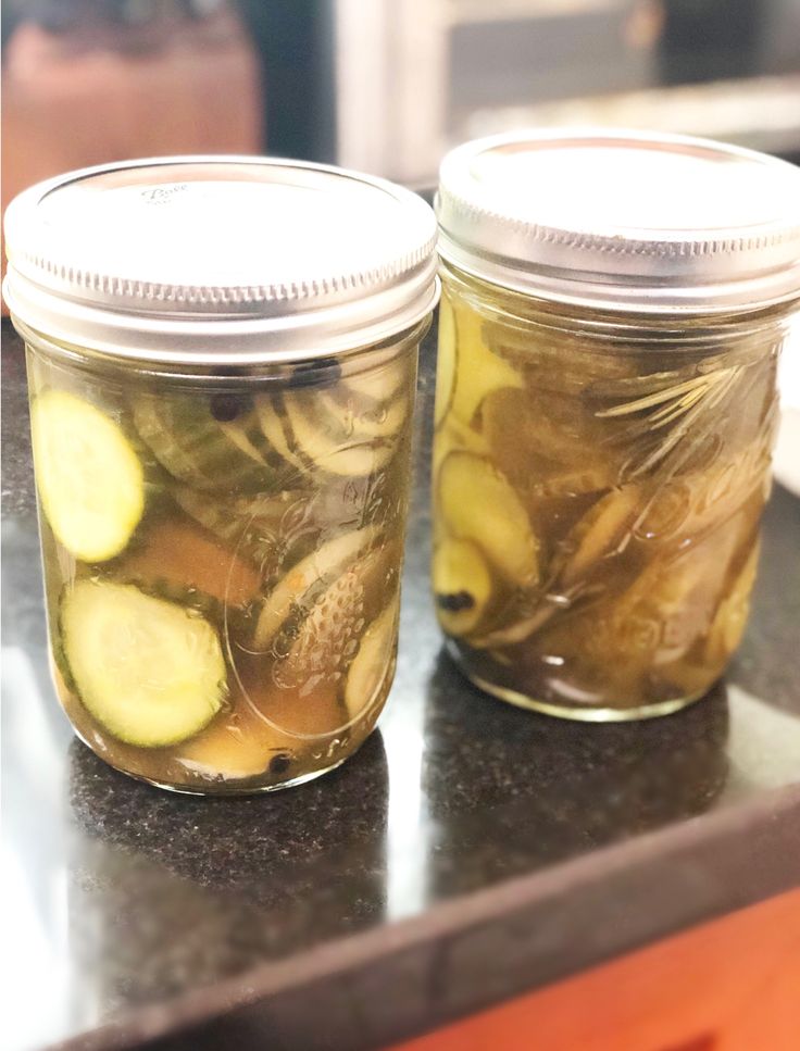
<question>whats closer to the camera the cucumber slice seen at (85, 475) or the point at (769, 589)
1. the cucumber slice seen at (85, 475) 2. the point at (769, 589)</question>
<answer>1. the cucumber slice seen at (85, 475)</answer>
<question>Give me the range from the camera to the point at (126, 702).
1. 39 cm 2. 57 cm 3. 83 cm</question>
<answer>1. 39 cm</answer>
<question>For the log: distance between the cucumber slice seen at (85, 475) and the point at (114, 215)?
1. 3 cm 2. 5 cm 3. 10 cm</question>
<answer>2. 5 cm</answer>
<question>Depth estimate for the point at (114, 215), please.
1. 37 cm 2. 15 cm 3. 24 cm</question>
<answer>1. 37 cm</answer>
